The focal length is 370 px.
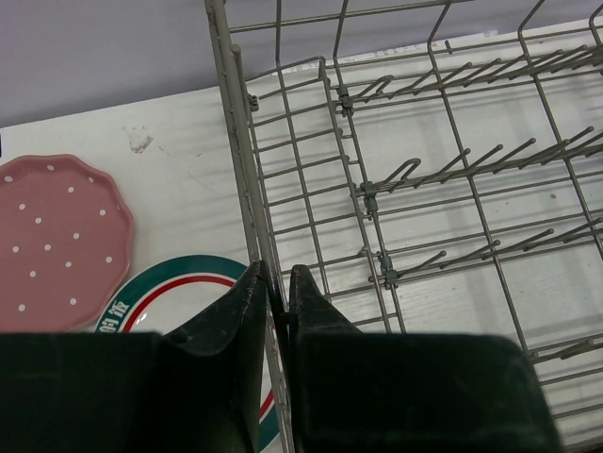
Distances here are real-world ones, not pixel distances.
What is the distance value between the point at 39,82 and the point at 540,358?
564 millimetres

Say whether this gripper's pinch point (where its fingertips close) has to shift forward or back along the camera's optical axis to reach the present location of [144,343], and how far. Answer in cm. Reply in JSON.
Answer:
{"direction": "back", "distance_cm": 11.0}

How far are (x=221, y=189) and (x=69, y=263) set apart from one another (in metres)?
0.170

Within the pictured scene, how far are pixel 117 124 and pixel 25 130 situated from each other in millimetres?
102

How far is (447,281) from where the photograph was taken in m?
0.375

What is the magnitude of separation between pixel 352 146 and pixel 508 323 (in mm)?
240

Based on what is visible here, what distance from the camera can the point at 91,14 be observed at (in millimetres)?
309

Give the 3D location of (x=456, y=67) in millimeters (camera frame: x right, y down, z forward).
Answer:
(192, -192, 434)

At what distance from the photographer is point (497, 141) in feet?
1.351

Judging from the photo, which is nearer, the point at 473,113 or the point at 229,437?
the point at 229,437

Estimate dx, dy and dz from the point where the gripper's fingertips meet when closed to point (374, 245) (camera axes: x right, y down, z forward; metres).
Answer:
(0.087, -0.001, 0.228)

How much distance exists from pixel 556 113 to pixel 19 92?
22.99 inches

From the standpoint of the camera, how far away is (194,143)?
0.413 meters

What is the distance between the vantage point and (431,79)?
16.91 inches

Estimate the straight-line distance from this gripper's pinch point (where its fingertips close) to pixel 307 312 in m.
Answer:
0.057

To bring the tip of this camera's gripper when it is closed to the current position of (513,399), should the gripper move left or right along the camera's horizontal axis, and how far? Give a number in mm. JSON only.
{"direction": "right", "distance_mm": 24}

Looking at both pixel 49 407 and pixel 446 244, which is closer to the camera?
pixel 49 407

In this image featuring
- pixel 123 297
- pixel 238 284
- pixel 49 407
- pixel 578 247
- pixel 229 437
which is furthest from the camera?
pixel 578 247

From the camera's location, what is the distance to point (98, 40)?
1.097ft

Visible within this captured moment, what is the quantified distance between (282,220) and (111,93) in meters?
0.237

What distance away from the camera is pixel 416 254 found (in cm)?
38.1

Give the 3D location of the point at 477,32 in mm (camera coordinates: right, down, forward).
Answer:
(219, -236, 438)

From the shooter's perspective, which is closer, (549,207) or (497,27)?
(549,207)

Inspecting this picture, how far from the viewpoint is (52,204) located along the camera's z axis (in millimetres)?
383

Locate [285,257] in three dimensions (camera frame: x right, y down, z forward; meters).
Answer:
(-0.008, 0.027, 0.371)

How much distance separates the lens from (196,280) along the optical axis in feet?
1.210

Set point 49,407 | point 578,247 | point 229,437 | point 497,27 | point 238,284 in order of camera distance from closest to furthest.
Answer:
point 49,407, point 229,437, point 238,284, point 578,247, point 497,27
